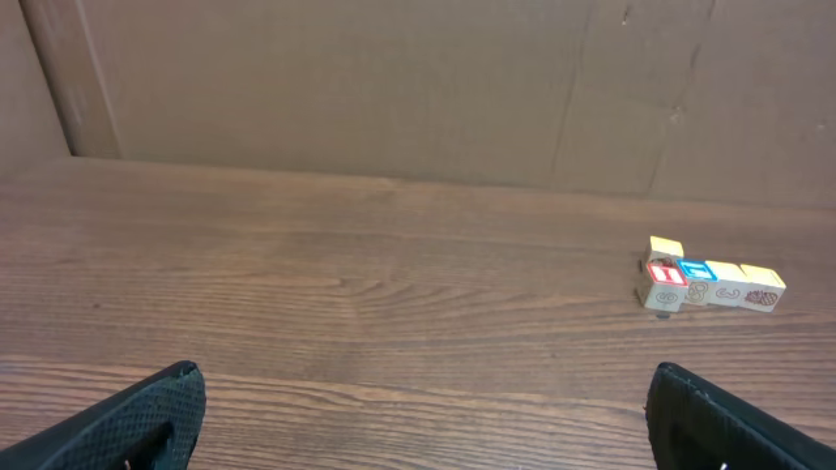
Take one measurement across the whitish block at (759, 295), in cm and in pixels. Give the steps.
True size ≈ 4.1 cm
Edges: (757, 310), (765, 268)
Size in the image = √((765 - 757)² + (310 - 268)²) = 43 px
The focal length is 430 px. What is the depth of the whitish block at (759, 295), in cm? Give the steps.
Distance from the camera = focal length · true size / size in the image = 430 · 4.1 / 43 = 41.0 cm
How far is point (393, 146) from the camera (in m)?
0.606
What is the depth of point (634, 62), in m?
0.531
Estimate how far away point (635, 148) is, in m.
0.588
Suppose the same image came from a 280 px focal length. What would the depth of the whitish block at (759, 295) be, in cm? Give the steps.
Distance from the camera = focal length · true size / size in the image = 280 · 4.1 / 43 = 26.7 cm
